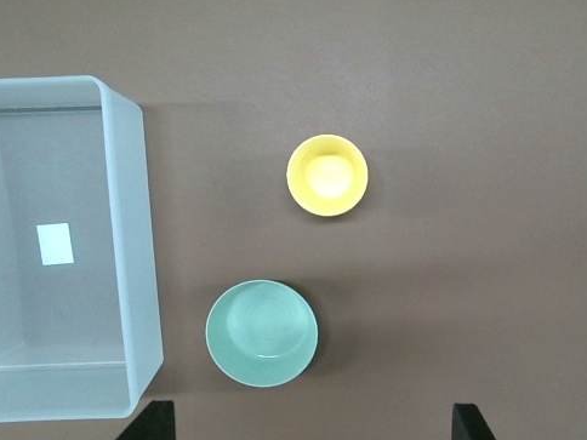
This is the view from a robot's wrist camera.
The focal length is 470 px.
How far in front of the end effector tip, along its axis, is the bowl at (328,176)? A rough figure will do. It's 36cm.
